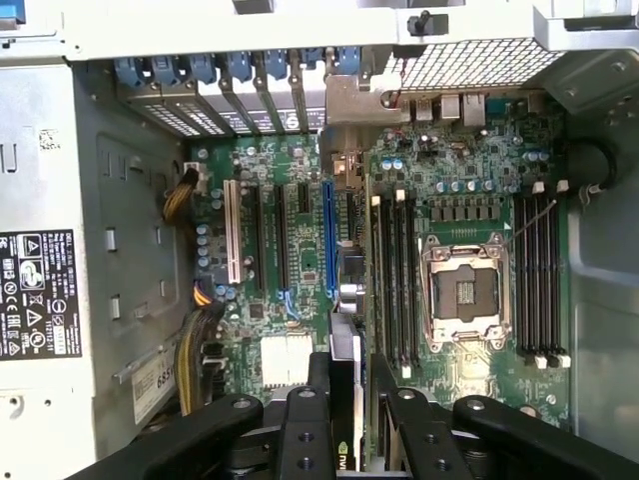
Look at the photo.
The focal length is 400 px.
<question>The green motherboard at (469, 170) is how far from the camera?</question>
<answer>13.1 in</answer>
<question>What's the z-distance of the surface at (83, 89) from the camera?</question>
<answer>7.8 in</answer>
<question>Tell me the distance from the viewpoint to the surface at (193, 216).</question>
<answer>13.1 in</answer>
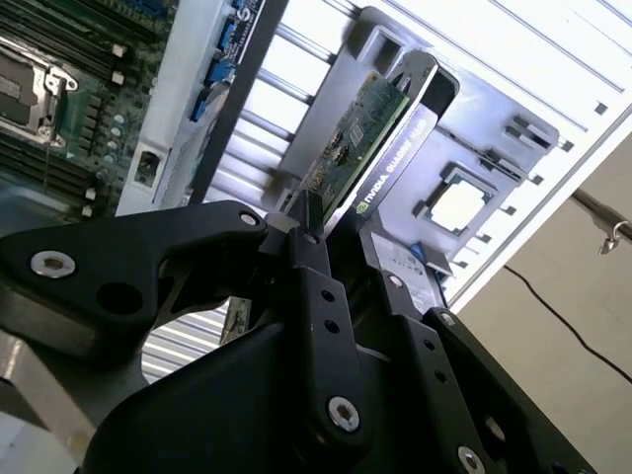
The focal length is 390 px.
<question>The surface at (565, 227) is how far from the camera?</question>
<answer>53.0 in</answer>
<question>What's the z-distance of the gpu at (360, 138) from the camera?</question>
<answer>5.3 in</answer>
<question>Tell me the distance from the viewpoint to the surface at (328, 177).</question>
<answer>5.8 in</answer>
